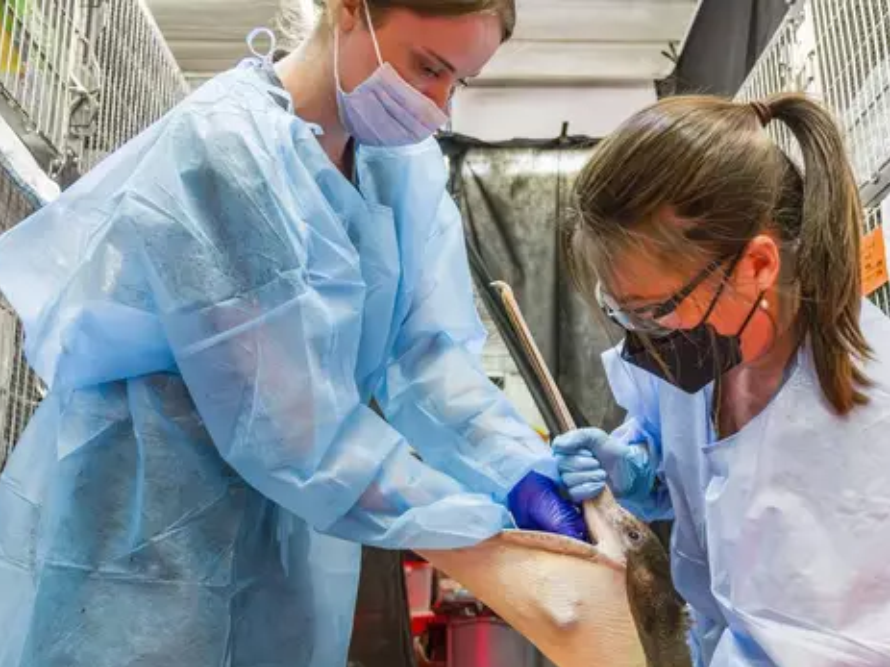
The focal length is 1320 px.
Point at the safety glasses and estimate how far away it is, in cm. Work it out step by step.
Pixel: (666, 306)
Endpoints: (612, 320), (742, 254)
Apparent size = sqrt((742 - 612)^2 + (320 - 254)^2) = 146 px
Real size ≈ 11.5 cm
Depth = focal length * real size / apparent size = 1320 * 11.5 / 146 = 104.0 cm
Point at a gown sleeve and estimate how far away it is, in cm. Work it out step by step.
Pixel: (454, 379)
Endpoints: (443, 198), (496, 498)
Apparent size = sqrt((496 - 443)^2 + (498 - 198)^2) = 305 px
Real size ≈ 28.4 cm
Depth = focal length * real size / apparent size = 1320 * 28.4 / 305 = 122.9 cm
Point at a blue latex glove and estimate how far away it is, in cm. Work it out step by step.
Pixel: (602, 466)
Endpoints: (552, 450), (652, 477)
Apparent size = sqrt((652 - 552)^2 + (477 - 450)^2) = 104 px
Real size ≈ 9.3 cm
Depth = focal length * real size / apparent size = 1320 * 9.3 / 104 = 118.0 cm
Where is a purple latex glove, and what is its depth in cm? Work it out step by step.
Pixel: (546, 508)
Endpoints: (514, 489), (589, 535)
Apparent size = sqrt((589 - 514)^2 + (535 - 489)^2) = 88 px
Real size ≈ 7.7 cm
Depth = focal length * real size / apparent size = 1320 * 7.7 / 88 = 115.5 cm
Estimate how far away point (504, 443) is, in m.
1.188
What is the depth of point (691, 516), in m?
1.109
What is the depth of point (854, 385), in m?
0.962
